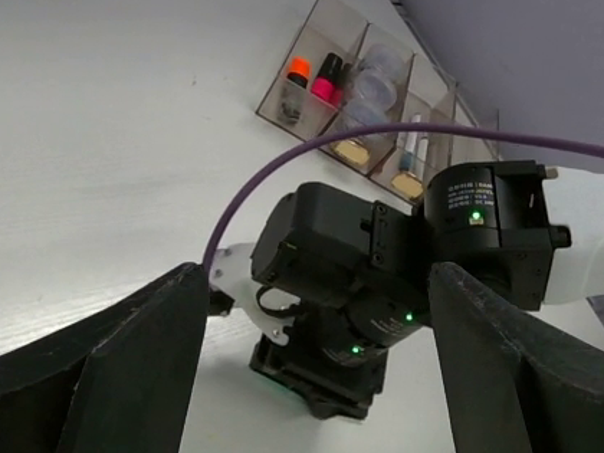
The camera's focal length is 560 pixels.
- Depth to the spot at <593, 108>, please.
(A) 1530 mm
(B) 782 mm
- B
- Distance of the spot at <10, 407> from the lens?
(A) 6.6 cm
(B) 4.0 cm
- A
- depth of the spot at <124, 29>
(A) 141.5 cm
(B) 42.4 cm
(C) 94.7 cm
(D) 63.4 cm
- D
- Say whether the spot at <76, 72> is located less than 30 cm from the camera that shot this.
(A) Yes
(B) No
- B
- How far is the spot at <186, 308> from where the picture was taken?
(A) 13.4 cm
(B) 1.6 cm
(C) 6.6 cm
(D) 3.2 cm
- A
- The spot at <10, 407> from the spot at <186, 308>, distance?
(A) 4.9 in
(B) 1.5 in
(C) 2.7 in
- C
